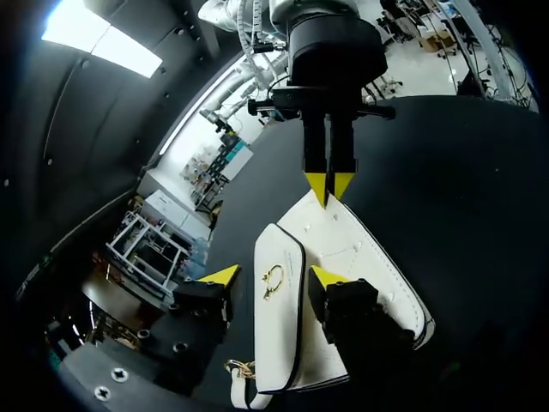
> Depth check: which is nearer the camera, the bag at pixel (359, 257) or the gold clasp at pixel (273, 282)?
the bag
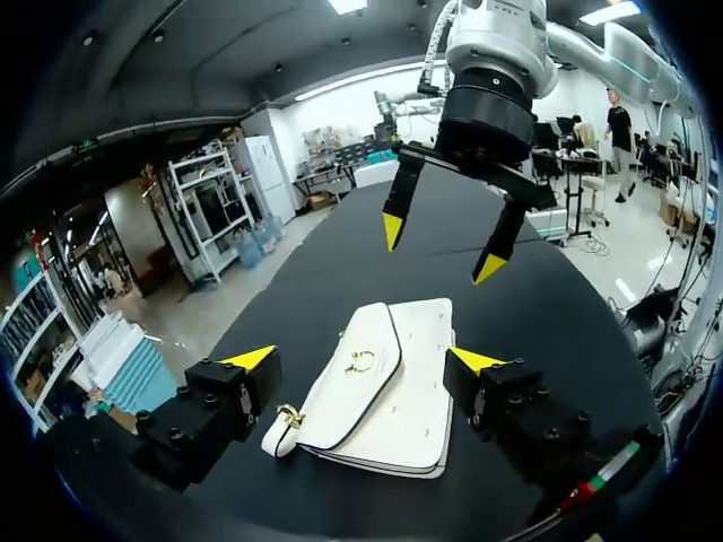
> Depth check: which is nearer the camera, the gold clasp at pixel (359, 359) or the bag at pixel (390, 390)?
the bag
